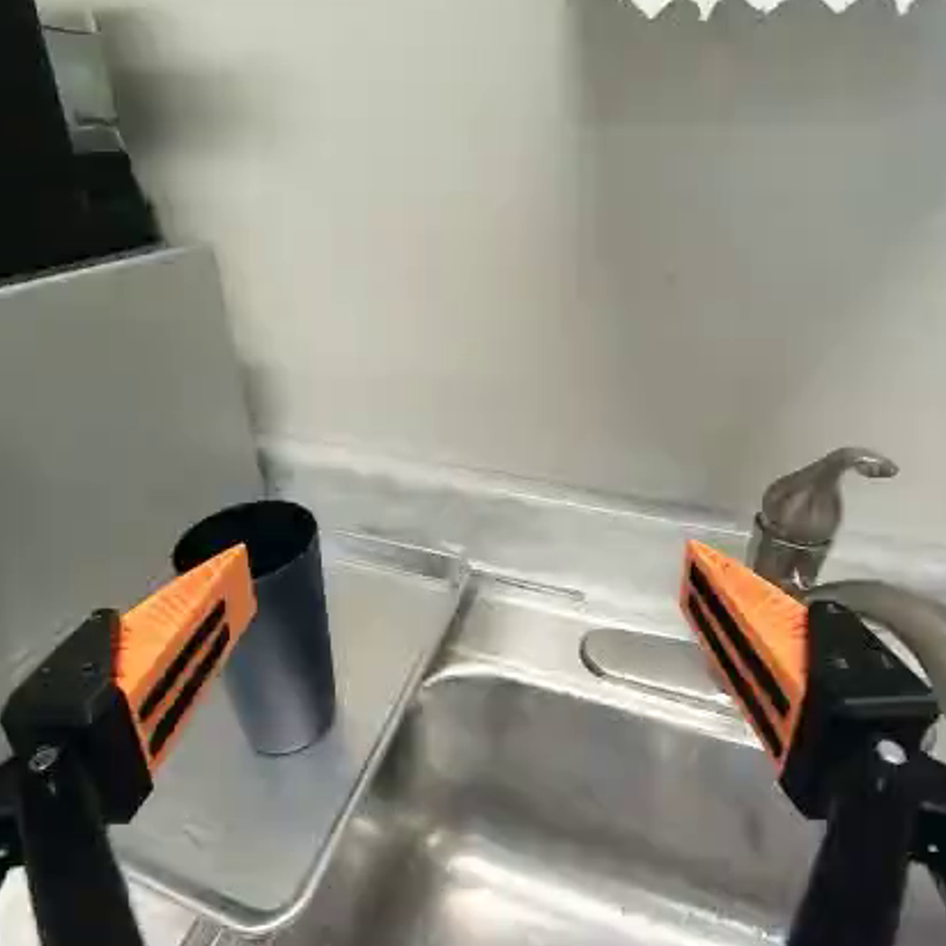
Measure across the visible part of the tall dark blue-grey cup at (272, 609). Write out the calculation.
Real size: about 17.8 cm
Edge pixels: (230, 509), (325, 733)
Apparent size = sqrt((325 - 230)^2 + (733 - 509)^2) = 243 px
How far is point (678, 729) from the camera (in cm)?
41.5
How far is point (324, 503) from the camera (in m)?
0.60
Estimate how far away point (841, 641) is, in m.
0.12
